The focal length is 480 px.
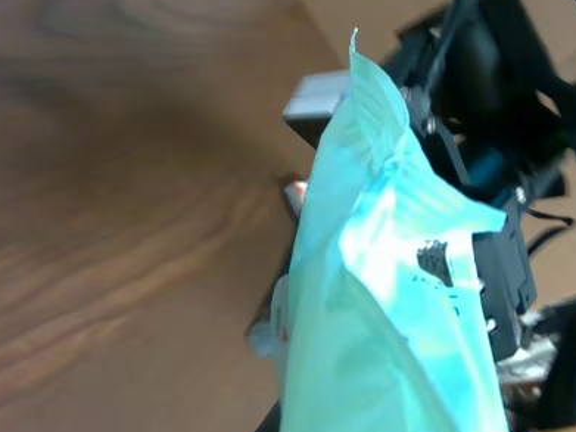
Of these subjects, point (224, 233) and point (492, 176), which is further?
point (224, 233)

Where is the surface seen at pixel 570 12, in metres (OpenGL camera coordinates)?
(0.441, 0.319, -0.678)

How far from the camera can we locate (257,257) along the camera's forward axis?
527 mm

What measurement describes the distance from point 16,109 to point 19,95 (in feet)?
0.05

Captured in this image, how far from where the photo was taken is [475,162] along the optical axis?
0.793 feet

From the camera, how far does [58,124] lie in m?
0.43

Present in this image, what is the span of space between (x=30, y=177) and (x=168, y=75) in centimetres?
21.2

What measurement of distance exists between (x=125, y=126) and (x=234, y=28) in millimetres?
292

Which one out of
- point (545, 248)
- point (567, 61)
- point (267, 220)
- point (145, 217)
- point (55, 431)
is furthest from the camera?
point (545, 248)

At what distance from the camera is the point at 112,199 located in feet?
1.43

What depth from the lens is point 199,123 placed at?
0.56 m

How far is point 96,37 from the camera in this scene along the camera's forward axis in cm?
50.3

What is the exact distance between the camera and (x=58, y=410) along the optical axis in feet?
1.11

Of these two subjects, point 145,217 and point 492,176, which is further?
point 145,217

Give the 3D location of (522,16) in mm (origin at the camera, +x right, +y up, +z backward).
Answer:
(122, 104, -230)

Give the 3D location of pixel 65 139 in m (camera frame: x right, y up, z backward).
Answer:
(-0.183, 0.064, -0.430)

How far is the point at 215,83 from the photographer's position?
0.61 metres

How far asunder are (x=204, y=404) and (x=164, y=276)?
0.367 ft

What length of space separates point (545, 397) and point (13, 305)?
1922 millimetres

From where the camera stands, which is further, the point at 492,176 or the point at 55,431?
the point at 55,431

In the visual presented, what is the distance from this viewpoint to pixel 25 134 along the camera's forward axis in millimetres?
407

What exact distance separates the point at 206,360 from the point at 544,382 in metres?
1.78

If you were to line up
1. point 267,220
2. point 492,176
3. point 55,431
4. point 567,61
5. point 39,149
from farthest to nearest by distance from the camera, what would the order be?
point 567,61 > point 267,220 > point 39,149 > point 55,431 > point 492,176
